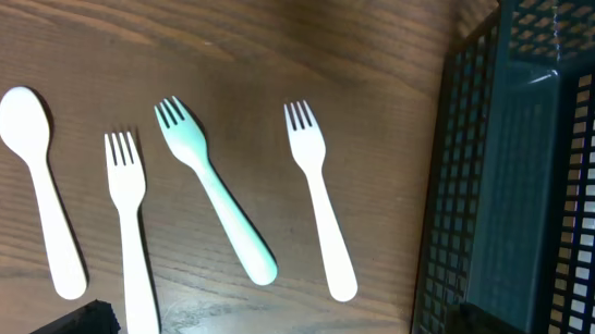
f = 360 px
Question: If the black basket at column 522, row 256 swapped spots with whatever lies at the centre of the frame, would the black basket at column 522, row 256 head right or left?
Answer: left

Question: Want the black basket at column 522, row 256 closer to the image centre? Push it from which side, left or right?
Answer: right

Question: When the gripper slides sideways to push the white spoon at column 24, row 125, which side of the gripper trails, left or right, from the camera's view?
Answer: right

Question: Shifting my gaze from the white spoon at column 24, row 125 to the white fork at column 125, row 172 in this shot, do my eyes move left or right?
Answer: right

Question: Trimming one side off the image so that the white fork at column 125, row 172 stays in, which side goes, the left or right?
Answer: right

